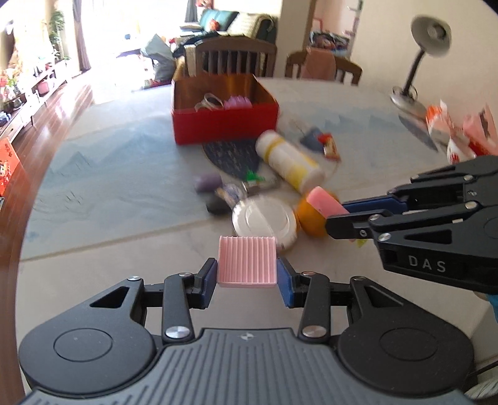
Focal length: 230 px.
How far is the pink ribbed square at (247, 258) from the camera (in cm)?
16.2
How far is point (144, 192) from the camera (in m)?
0.30
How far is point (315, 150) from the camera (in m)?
0.40
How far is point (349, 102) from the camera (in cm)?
59.4
